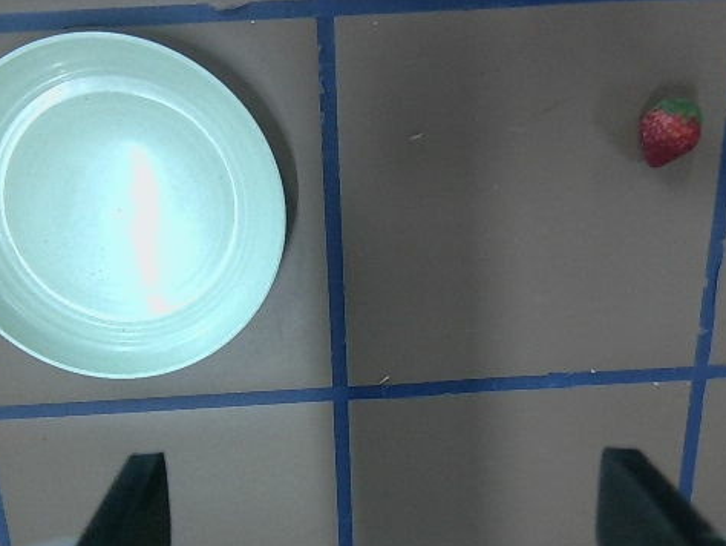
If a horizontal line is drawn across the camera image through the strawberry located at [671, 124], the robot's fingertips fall below it.
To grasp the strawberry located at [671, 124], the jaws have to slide right.
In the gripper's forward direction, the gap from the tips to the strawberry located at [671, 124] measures 10.3 inches.
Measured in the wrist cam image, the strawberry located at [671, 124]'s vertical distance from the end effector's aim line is 3.1 inches up.
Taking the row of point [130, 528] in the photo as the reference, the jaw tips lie above it.
